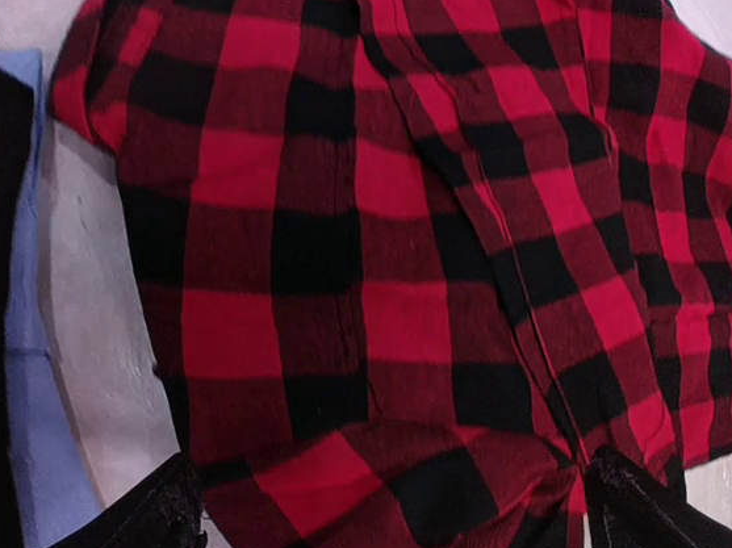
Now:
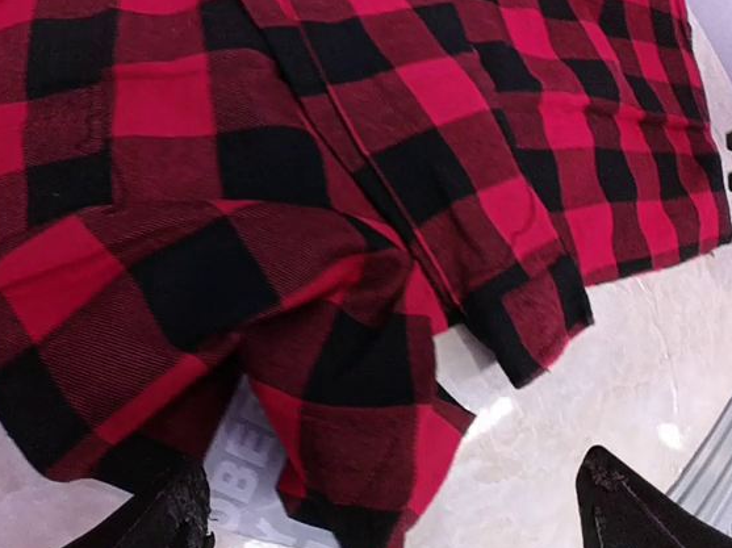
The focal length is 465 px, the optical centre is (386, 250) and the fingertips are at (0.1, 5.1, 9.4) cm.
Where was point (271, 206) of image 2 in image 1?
[495, 435]
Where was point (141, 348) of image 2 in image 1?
out of view
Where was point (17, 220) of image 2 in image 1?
[283, 428]
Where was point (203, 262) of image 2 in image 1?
[446, 482]
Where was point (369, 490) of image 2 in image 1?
out of view
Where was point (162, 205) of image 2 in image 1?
[410, 426]
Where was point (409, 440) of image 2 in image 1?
out of view
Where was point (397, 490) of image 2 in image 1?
out of view
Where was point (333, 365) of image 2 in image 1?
out of view
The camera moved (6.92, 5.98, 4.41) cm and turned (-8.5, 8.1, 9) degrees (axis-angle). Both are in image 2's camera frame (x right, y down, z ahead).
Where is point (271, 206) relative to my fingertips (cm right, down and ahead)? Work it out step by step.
Match in image 1: (495, 435)
Lens distortion: too large to triangulate
Depth ≈ 15.7 cm
Right of the camera = (x − centre x) × depth / focal length = (271 − 386) × 15.7 / 465 = -3.9 cm
Down from the camera = (y − centre y) × depth / focal length = (206 − 250) × 15.7 / 465 = -1.5 cm
From the fingertips = (right, down, depth) − fingertips = (-3.9, -1.5, 15.7) − (0.1, 5.1, 9.4) = (-4.0, -6.6, 6.3) cm
Would closing now pinch that exact spot? no
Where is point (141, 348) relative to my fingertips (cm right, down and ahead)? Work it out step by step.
Match in image 1: out of view, so can't triangulate
Depth ≈ 12.1 cm
Right of the camera ≈ -7.2 cm
Down from the camera ≈ 2.9 cm
From the fingertips = (right, down, depth) − fingertips = (-7.2, 2.9, 12.1) − (0.1, 5.1, 9.4) = (-7.3, -2.2, 2.7) cm
Would closing now pinch that exact spot? no
